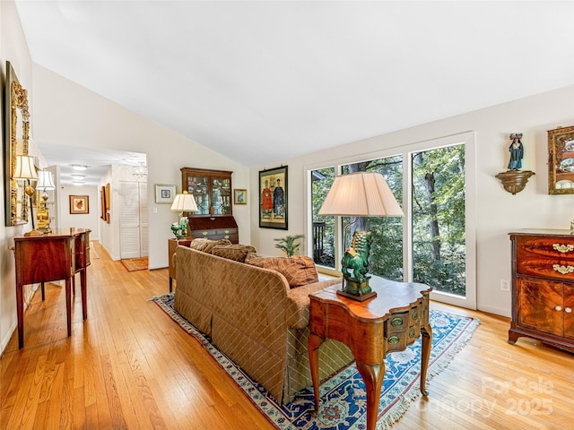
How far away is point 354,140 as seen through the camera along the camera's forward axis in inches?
166

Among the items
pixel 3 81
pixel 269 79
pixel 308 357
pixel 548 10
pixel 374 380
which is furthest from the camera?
pixel 269 79

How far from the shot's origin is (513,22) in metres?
2.05

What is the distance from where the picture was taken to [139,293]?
12.3 ft

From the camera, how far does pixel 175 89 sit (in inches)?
159

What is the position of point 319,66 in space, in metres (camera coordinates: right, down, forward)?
(0.35, -1.61, 2.93)

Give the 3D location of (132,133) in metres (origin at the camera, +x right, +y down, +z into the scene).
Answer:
(-2.92, -1.53, 5.11)

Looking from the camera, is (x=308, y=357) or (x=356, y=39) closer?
(x=308, y=357)

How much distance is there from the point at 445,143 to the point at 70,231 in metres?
4.30

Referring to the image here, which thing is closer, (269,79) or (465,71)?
(465,71)

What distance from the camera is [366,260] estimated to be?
150 cm

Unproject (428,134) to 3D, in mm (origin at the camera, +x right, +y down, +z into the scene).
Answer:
(1764, -1003, 3379)

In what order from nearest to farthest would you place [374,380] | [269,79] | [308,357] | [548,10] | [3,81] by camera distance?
[374,380], [308,357], [548,10], [3,81], [269,79]

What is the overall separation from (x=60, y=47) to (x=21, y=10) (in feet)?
1.95

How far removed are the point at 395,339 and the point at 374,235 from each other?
288cm

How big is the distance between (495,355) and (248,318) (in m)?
1.95

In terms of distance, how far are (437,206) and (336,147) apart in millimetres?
1870

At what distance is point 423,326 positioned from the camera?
1554 millimetres

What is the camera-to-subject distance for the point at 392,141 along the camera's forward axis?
3736mm

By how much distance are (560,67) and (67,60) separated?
584cm

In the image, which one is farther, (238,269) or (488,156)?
(488,156)

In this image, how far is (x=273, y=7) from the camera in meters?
2.39

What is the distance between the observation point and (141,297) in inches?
140
